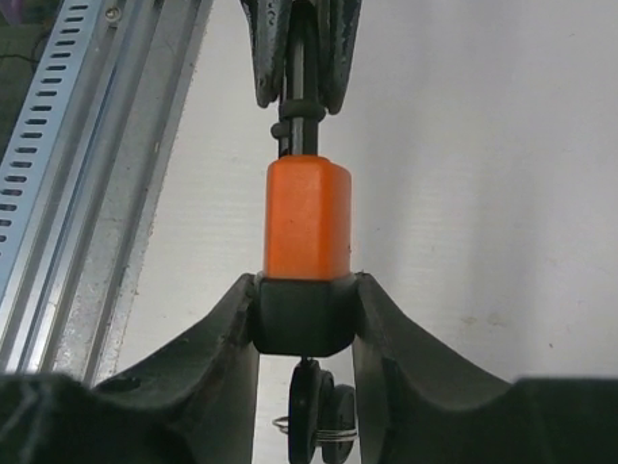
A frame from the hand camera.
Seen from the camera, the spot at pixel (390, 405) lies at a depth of 71 mm.
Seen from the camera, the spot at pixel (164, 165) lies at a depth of 336 mm.
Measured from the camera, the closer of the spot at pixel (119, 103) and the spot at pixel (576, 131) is the spot at pixel (576, 131).
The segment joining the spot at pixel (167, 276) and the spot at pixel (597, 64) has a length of 278 mm.
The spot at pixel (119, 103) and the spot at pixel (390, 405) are 342 mm apart.
